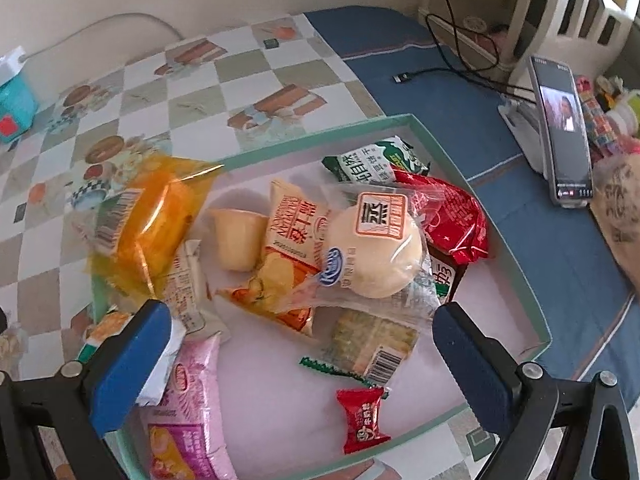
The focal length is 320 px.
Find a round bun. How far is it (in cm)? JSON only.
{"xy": [385, 263], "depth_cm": 14.3}
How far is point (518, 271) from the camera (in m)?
0.186
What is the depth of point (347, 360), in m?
0.171
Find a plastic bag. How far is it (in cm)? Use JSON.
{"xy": [143, 224], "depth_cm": 17.8}
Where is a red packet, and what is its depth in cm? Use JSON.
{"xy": [360, 404], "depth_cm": 16.1}
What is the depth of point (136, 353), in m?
0.077
